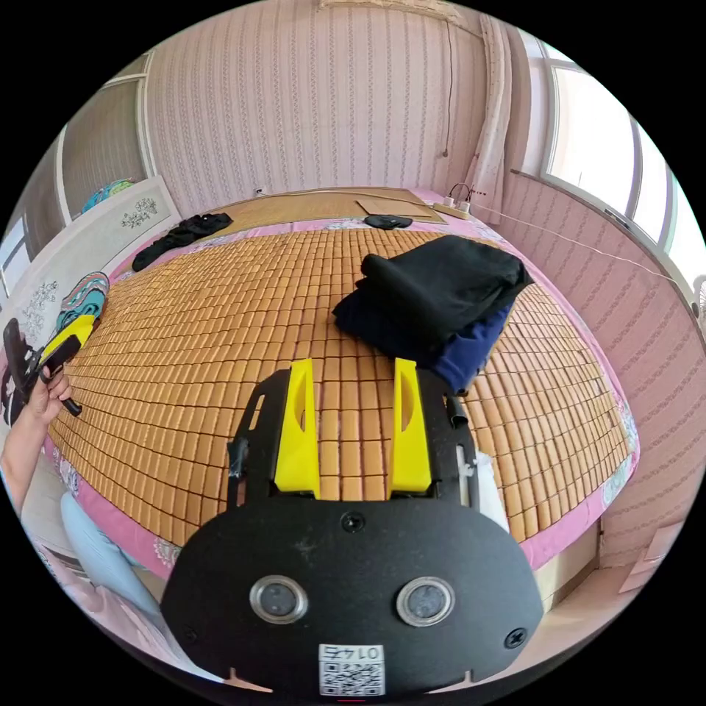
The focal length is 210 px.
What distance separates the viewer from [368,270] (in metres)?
0.292

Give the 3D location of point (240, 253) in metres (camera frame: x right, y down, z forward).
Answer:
(-0.369, -0.341, 0.547)

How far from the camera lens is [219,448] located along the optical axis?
0.711ft

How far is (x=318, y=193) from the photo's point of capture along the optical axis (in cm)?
107.9

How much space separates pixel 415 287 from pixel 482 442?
223 millimetres

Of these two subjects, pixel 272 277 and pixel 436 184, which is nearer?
pixel 272 277

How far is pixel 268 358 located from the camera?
30.2 cm

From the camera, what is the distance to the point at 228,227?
2.514 ft

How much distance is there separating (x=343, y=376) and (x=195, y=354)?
27.8 cm

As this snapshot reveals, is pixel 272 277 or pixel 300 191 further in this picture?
pixel 300 191

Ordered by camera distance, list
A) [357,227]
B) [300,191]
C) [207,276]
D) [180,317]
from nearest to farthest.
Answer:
[180,317] → [207,276] → [357,227] → [300,191]

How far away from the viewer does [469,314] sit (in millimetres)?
249

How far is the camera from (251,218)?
808 millimetres

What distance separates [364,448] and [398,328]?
0.519 feet

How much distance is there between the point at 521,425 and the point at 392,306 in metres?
0.252

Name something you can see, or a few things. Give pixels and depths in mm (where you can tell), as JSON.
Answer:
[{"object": "bamboo mat", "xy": [220, 346], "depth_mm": 322}, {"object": "crumpled black garment", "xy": [184, 229]}, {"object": "folded black garment", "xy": [442, 287], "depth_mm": 291}]

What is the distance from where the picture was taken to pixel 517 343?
32.1 cm

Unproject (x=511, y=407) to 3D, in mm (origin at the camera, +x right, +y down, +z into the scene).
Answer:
(226, 68, 245)
